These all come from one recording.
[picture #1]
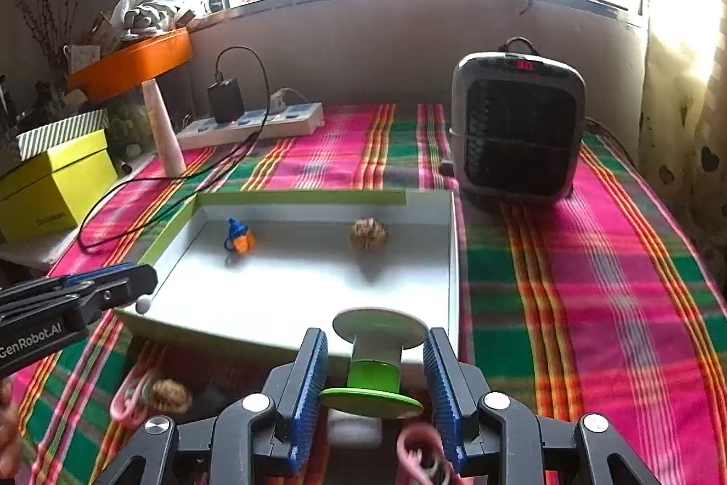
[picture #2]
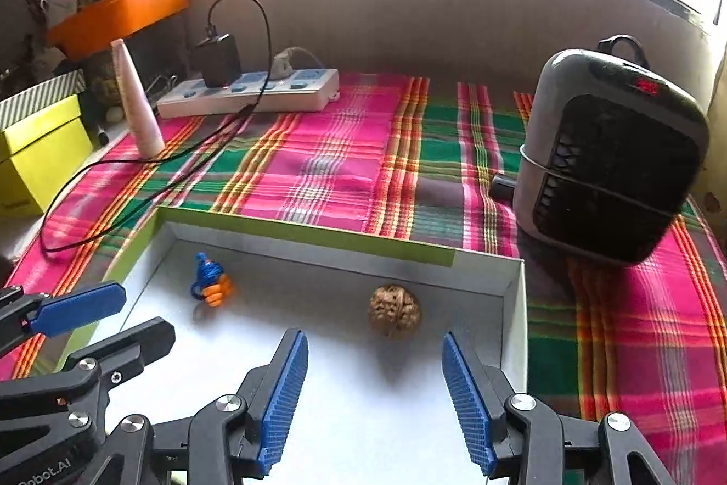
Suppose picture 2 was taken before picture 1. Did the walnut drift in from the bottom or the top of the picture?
the bottom
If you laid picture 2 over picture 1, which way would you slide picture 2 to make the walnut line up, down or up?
up
